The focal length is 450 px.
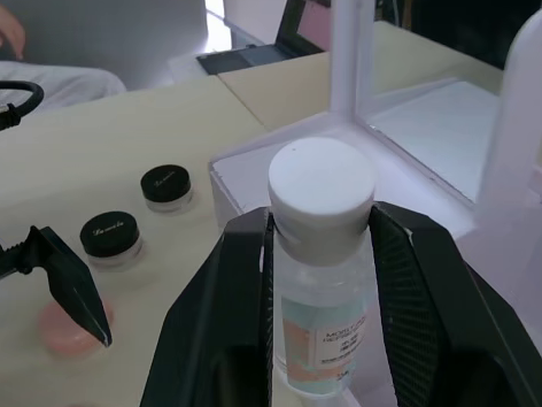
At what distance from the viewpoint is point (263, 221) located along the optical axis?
0.089 metres

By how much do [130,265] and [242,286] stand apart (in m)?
0.384

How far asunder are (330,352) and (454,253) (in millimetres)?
68

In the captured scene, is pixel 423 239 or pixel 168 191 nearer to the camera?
pixel 423 239

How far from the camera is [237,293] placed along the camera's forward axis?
67mm

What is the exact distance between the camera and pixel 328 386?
145 millimetres

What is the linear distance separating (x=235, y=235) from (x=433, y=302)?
0.035 meters

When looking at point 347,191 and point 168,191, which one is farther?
point 168,191

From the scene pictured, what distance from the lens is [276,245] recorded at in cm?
10.6

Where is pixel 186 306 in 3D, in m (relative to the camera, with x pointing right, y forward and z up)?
(-0.013, 0.069, -0.015)

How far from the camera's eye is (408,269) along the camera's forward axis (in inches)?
2.87

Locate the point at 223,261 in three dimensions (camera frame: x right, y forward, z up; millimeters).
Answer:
(-8, 73, -9)

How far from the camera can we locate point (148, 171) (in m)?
0.501

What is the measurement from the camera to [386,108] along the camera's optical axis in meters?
0.356

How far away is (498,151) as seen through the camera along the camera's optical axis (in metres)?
0.248

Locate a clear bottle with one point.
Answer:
(318, 262)

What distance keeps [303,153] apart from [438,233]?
0.036 meters

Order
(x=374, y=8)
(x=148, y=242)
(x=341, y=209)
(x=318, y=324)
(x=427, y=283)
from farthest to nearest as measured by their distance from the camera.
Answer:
(x=148, y=242)
(x=374, y=8)
(x=318, y=324)
(x=341, y=209)
(x=427, y=283)
